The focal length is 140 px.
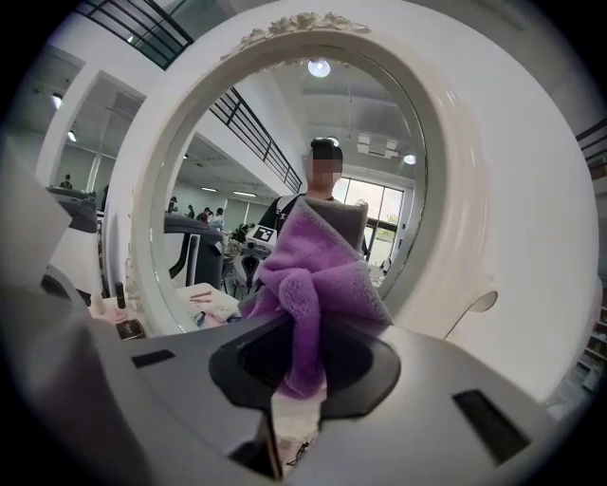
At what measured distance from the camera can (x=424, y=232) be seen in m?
0.089

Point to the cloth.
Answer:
(312, 276)

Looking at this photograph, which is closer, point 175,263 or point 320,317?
point 320,317

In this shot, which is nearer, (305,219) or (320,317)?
(320,317)

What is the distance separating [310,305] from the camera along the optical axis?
0.299 feet

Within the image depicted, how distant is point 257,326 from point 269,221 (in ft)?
2.127

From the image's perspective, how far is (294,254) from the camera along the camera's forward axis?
4.44 inches

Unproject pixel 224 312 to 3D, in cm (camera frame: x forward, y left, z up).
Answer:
(51.3, 34.0, -29.7)

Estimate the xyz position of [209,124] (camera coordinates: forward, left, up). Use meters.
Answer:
(1.885, 1.770, 2.125)

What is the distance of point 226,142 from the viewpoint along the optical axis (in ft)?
7.774

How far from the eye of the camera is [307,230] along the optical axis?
0.116 m

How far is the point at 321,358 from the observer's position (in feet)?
0.314

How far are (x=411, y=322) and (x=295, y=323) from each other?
0.260 ft

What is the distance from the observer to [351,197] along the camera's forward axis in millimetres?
5613

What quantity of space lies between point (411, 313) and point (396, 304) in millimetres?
12

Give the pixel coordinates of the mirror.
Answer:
(284,171)

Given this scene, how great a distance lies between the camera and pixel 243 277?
1.011ft

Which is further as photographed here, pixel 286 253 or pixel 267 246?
pixel 267 246
